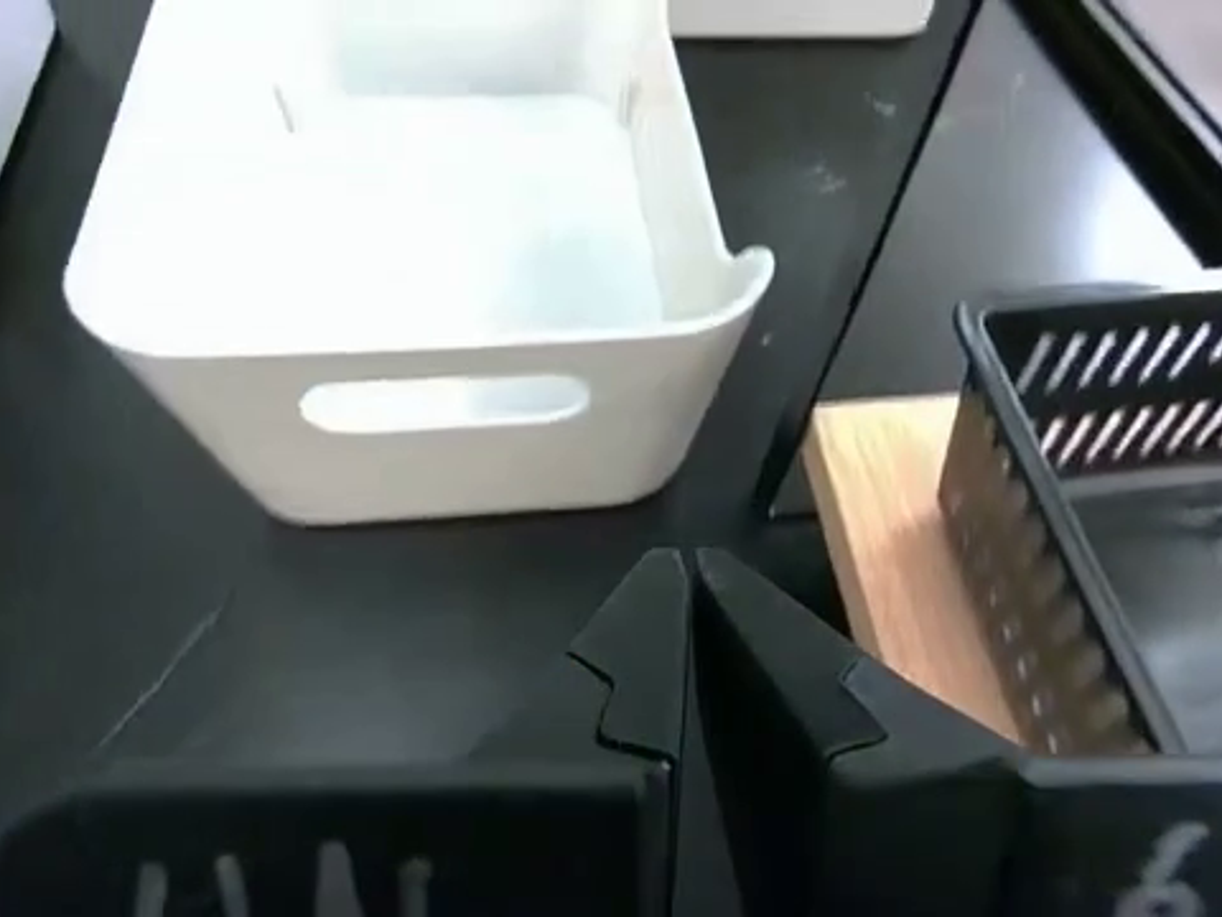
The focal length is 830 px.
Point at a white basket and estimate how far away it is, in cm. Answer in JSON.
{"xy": [416, 243], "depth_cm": 29.2}
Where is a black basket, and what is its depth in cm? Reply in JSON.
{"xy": [1192, 485], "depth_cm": 20.6}
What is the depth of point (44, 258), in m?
0.283
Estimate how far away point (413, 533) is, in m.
0.234
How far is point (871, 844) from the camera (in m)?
0.051
